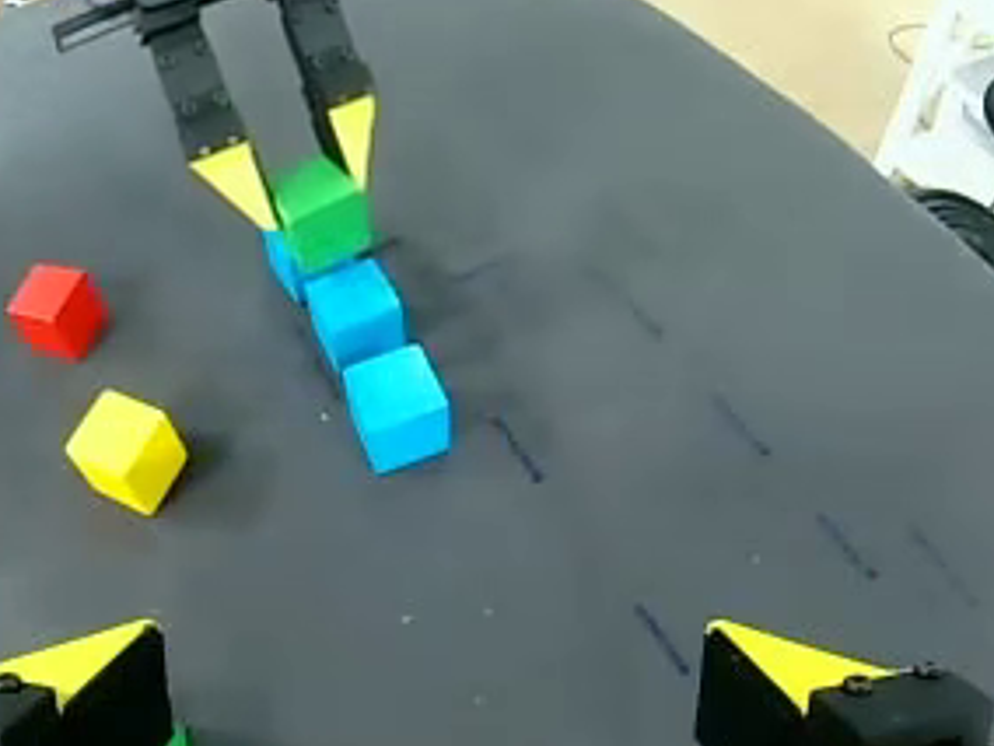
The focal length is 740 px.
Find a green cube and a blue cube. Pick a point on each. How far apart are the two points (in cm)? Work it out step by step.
Green cube: pixel (316, 204), depth ≈ 26.0 cm
Blue cube: pixel (404, 415), depth ≈ 25.2 cm
Difference across the image ≈ 8.2 cm
Depth difference = 26.0 - 25.2 = 0.8 cm
Total distance = √(difference across the image² + depth difference²) = √(8.2² + 0.8²) = 8.2 cm
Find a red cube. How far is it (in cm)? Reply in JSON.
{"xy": [61, 313], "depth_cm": 28.6}
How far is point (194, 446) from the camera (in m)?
0.278
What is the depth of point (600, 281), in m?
0.329
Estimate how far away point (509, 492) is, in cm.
26.8
